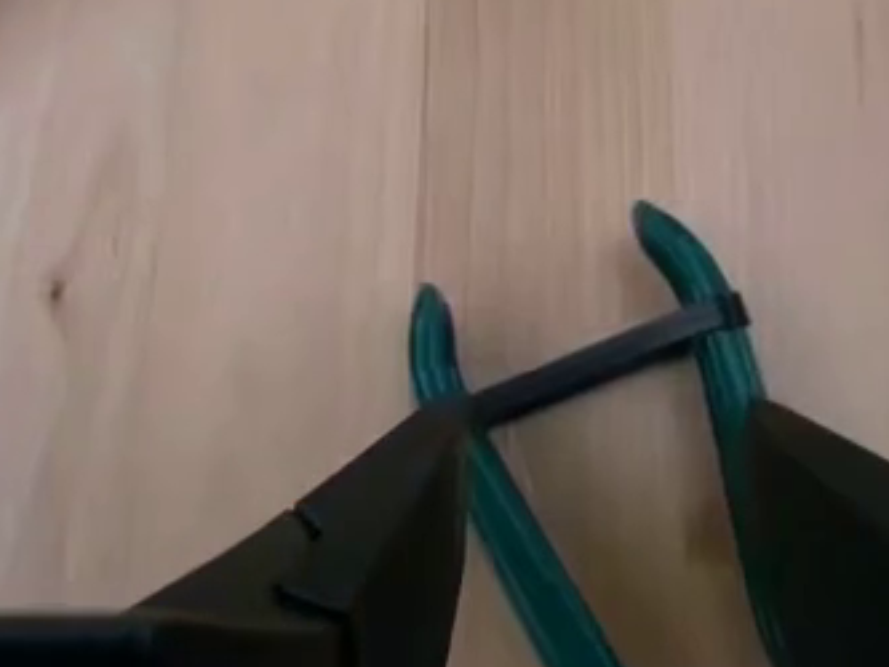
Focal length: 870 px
Prompt: Tell the distance of the fingers tips to the handles at (513, 537). Answer in cm. Tell me briefly.
Response: Close to 3.4 centimeters.

